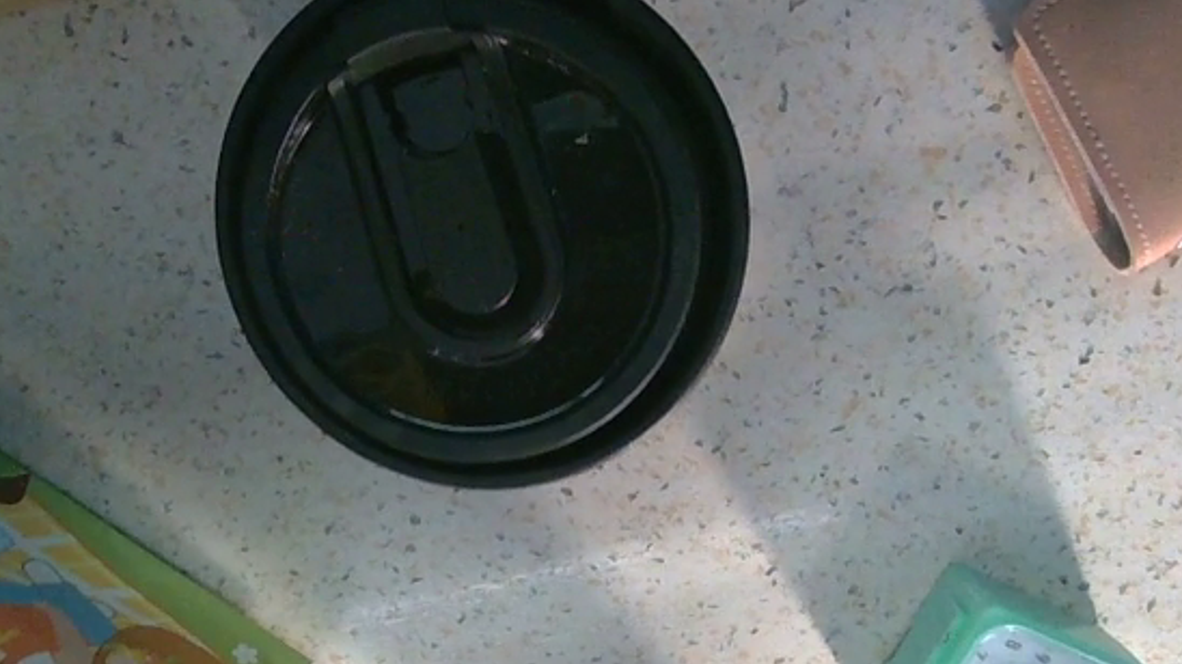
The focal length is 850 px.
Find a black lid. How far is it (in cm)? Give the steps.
Location: (482, 190)
Endpoints: (291, 23), (672, 404)
Apparent size = sqrt((672 - 291)^2 + (404 - 23)^2) = 539 px
True size: about 8.2 cm
Distance = focal length * true size / apparent size = 850 * 8.2 / 539 = 12.9 cm
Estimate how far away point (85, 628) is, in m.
0.242
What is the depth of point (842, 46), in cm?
22.9
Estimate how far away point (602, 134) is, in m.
0.124
